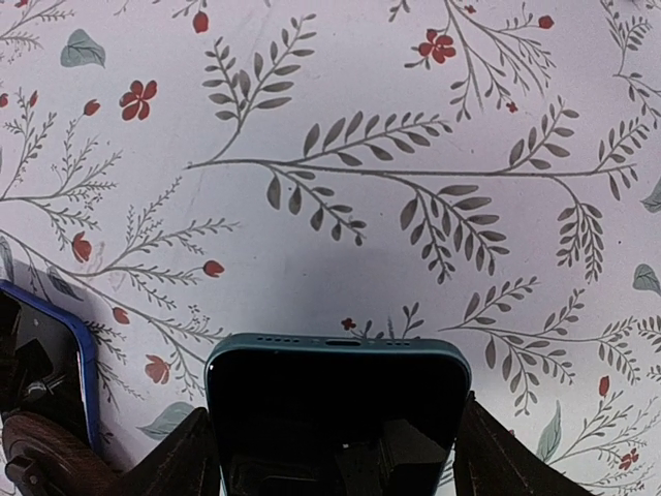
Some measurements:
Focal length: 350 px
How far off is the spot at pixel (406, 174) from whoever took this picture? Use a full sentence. Looking through the camera, the spot at pixel (406, 174) is about 10.7 centimetres away.
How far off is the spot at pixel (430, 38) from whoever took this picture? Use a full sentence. Looking through the camera, the spot at pixel (430, 38) is about 10.3 centimetres away.
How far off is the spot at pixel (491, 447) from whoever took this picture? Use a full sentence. Looking through the camera, the spot at pixel (491, 447) is about 6.8 centimetres away.
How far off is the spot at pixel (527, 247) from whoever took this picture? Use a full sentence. Looking through the camera, the spot at pixel (527, 247) is about 10.7 centimetres away.
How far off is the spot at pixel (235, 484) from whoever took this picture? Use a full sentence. Looking through the camera, the spot at pixel (235, 484) is about 9.1 centimetres away.
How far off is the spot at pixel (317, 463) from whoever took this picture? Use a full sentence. Looking through the camera, the spot at pixel (317, 463) is about 9.0 centimetres away.
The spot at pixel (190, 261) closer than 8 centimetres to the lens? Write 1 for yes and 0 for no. 0
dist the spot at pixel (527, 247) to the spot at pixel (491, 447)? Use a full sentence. The direct distance between the spot at pixel (527, 247) and the spot at pixel (491, 447) works out to 6.8 centimetres.
